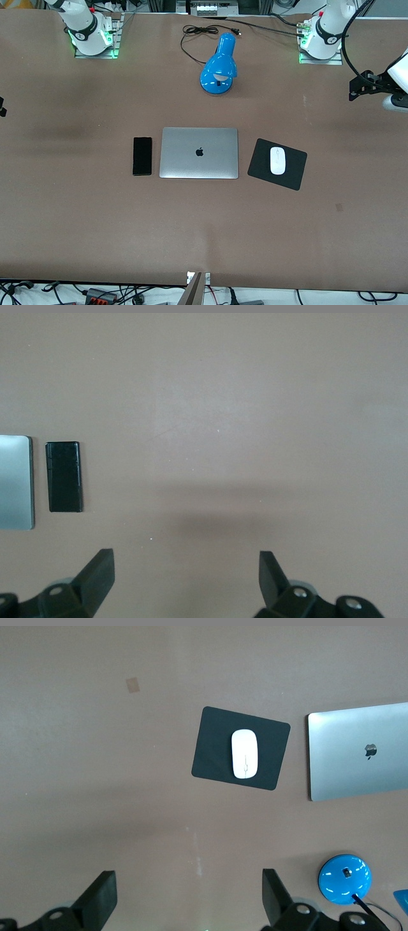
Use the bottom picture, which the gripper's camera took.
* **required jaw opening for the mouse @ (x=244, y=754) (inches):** 2
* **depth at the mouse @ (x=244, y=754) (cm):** 57
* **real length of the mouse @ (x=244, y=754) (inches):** 4
